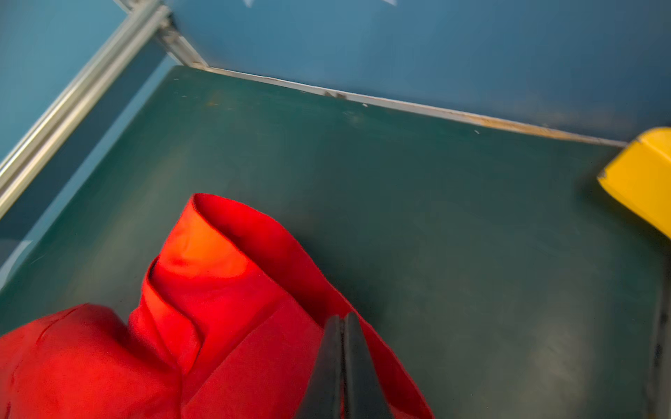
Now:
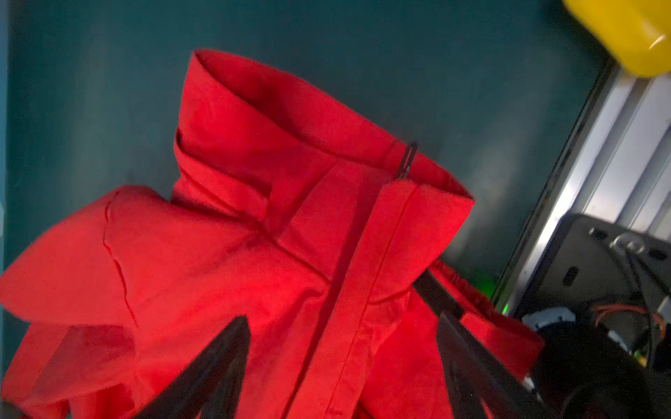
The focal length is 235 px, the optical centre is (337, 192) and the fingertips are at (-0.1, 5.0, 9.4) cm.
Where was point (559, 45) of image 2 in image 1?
[608, 224]
